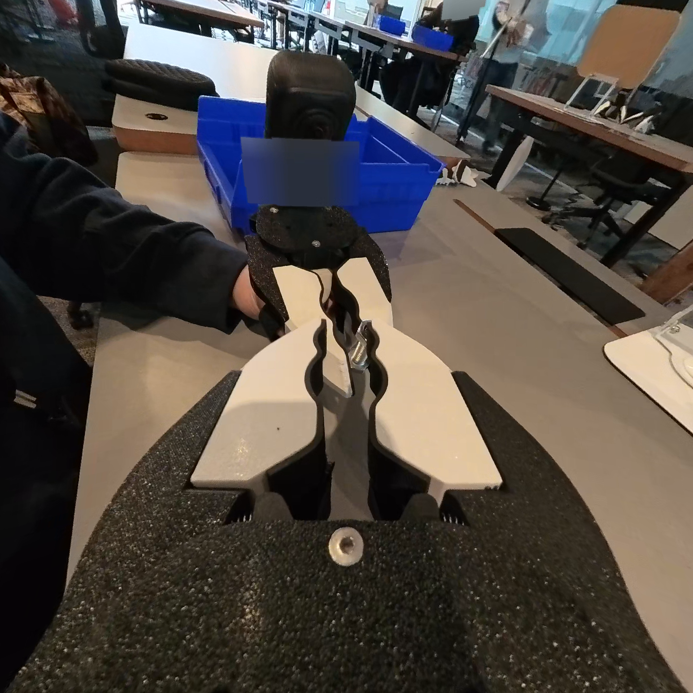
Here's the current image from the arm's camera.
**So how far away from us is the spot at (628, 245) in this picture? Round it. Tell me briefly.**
The scene depth at the spot at (628, 245) is 1.58 m.

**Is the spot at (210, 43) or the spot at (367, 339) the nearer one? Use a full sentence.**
Of the spot at (210, 43) and the spot at (367, 339), the lower depth value goes to the spot at (367, 339).

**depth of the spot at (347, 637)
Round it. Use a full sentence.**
The estimated depth of the spot at (347, 637) from the camera is 0.04 m.

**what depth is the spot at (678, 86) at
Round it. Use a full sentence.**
Looking through the camera, the spot at (678, 86) is about 2.72 m away.

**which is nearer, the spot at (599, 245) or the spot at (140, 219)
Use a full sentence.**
Looking at the spot at (599, 245) and the spot at (140, 219), the camera sits closer to the spot at (140, 219).

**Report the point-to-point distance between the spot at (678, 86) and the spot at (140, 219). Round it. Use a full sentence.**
The Euclidean distance from the spot at (678, 86) to the spot at (140, 219) measures 4.71 m.

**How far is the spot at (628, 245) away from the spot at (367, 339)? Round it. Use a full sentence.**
The direct distance between the spot at (628, 245) and the spot at (367, 339) works out to 2.19 m.

